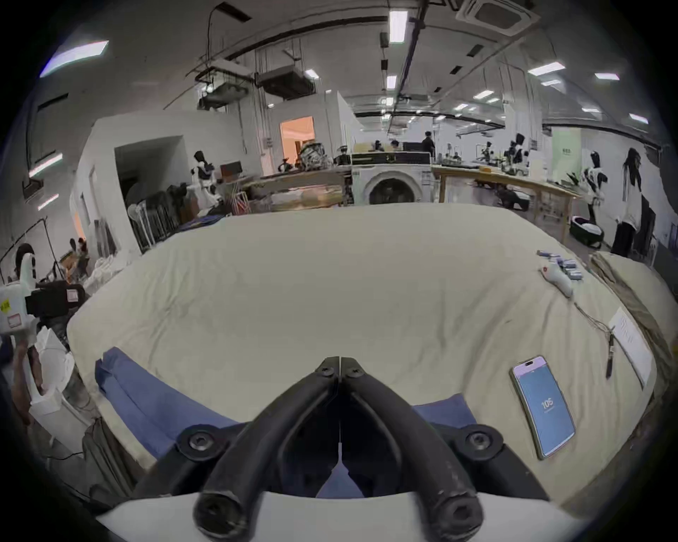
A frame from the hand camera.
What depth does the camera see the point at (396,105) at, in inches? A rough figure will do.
231 inches
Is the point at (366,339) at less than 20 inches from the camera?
Yes
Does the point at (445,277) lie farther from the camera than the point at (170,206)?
No
